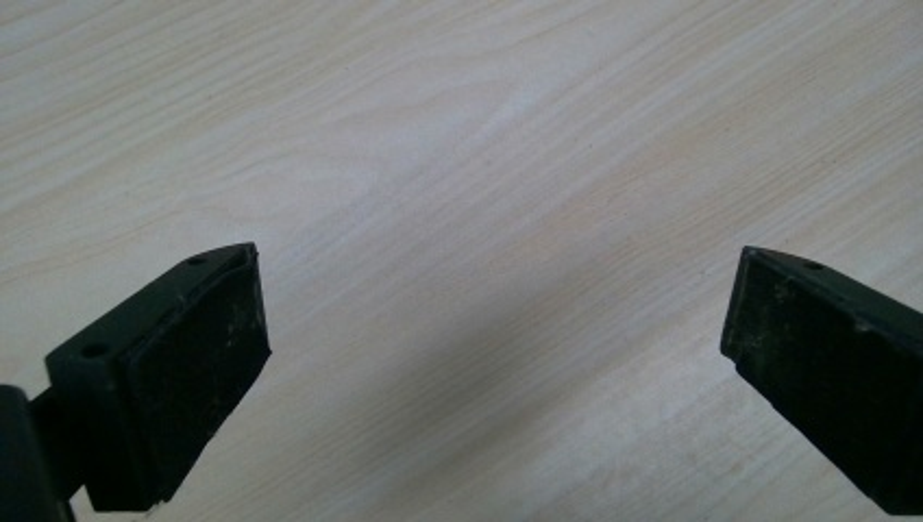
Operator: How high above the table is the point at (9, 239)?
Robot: 0.0 centimetres
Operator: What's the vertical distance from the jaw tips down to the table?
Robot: 5.6 centimetres
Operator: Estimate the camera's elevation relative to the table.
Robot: 16.5 centimetres
